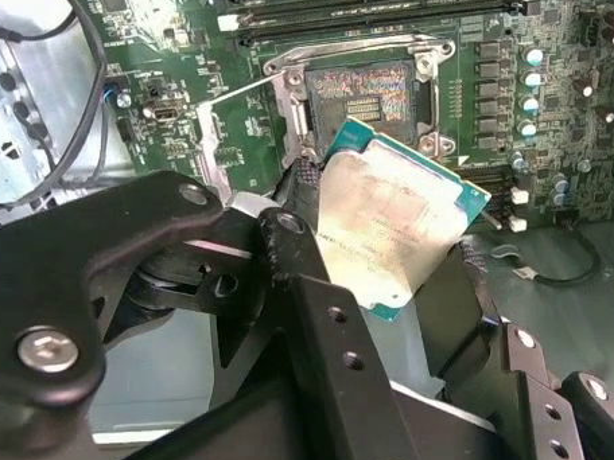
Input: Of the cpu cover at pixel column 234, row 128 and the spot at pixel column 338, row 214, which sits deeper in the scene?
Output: My answer is the cpu cover at pixel column 234, row 128.
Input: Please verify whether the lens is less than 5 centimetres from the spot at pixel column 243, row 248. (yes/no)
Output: no
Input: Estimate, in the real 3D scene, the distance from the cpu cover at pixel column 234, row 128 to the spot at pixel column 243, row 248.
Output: Close to 21.8 centimetres.
